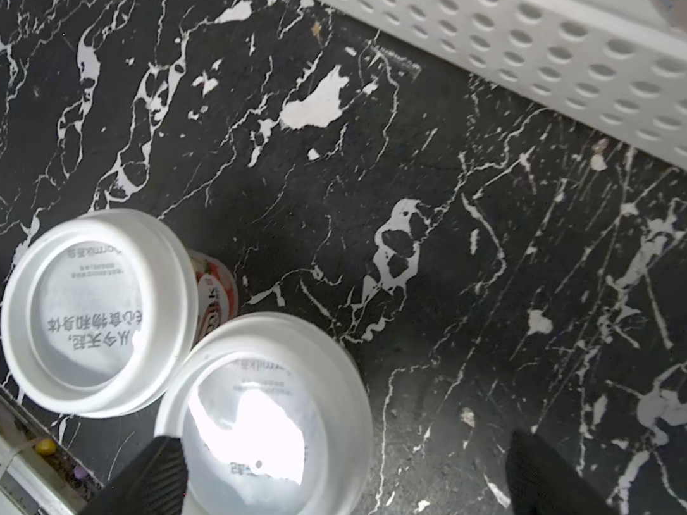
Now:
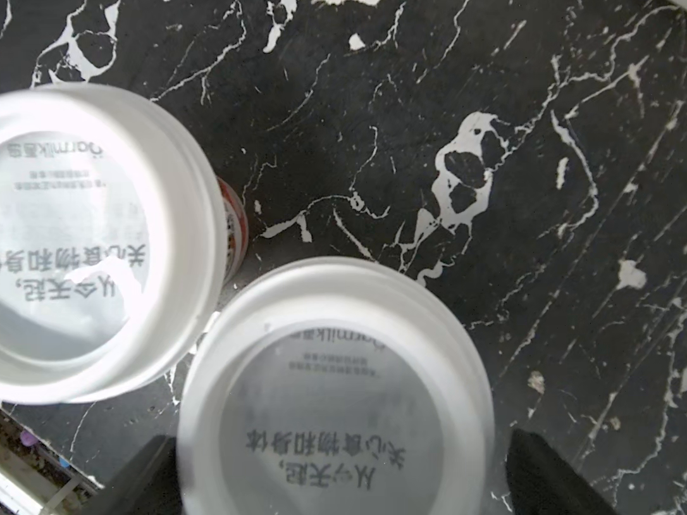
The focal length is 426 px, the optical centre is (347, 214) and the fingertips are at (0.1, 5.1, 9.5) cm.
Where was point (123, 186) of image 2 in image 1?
[133, 272]
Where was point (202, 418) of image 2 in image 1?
[169, 421]
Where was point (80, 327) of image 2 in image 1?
[104, 365]
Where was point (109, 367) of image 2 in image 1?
[116, 389]
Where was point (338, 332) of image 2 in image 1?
[263, 363]
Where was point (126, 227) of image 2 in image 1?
[135, 299]
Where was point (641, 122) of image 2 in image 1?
[534, 197]
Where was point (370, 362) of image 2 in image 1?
[285, 384]
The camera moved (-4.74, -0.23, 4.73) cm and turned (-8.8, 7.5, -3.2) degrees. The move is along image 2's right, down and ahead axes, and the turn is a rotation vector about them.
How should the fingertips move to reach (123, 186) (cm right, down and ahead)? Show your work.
Same point in image 1: (133, 272)
Lens distortion: small
Corrected for the turn = (133, 272) rotated by (8.8, -7.5, 3.2) degrees = (58, 194)
Disparity in x = 58 - 123 = -65 px
Pixels from centre = 58 - 347 = -289 px
Depth = (focal length · move right - pixels from centre · move ahead) / disparity = (426 · (-4.74) - (-289) · 4.73) / (-65) = (-2019.24 - (-1366.97)) / (-65) = -652.27 / (-65) = 10.0 cm
Right of the camera = (x - centre x) · depth / focal length = (123 - 347) · 10.0 / 426 = -5.3 cm
Down from the camera = (y - centre y) · depth / focal length = (186 - 214) · 10.0 / 426 = -0.7 cm
Offset = (right, down, depth) - fingertips = (-5.3, -0.7, 10.0) - (0.1, 5.1, 9.5) = (-5.4, -5.8, 0.5) cm
Between the fingers? no
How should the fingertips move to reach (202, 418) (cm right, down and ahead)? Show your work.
Same point in image 1: (169, 421)
Lens distortion: small
Corrected for the turn = (169, 421) rotated by (8.8, -7.5, 3.2) degrees = (103, 344)
Disparity in x = 103 - 202 = -99 px
Pixels from centre = 103 - 347 = -244 px
Depth = (focal length · move right - pixels from centre · move ahead) / disparity = (426 · (-4.74) - (-244) · 4.73) / (-99) = (-2019.24 - (-1154.12)) / (-99) = -865.12 / (-99) = 8.7 cm
Right of the camera ≈ -3.0 cm
Down from the camera ≈ 3.9 cm
Offset = (right, down, depth) - fingertips = (-3.0, 3.9, 8.7) - (0.1, 5.1, 9.5) = (-3.1, -1.2, -0.8) cm
Between the fingers? maybe
